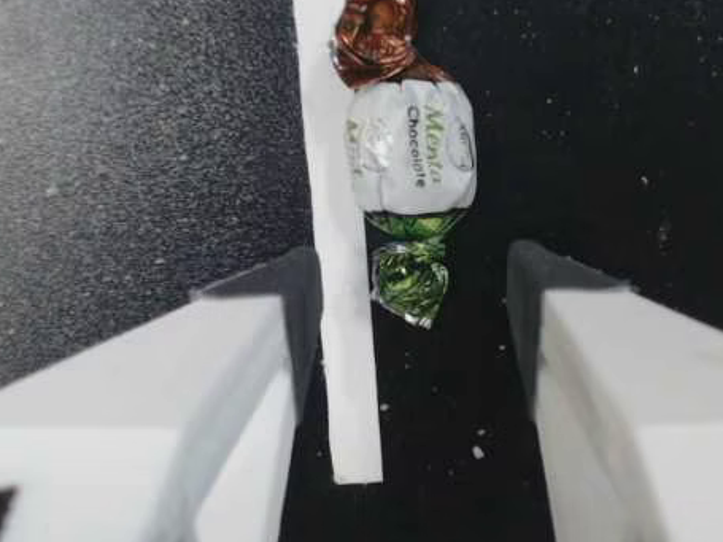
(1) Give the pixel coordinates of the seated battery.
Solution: I'd need a view that shows the seated battery, and this one doesn't.
(2) What's the camera depth reading for point <477, 243> (centimeters)?
Solution: around 17.1 centimeters
(3) Depth reading at point <598, 167> (centimeters)?
Solution: around 17.0 centimeters
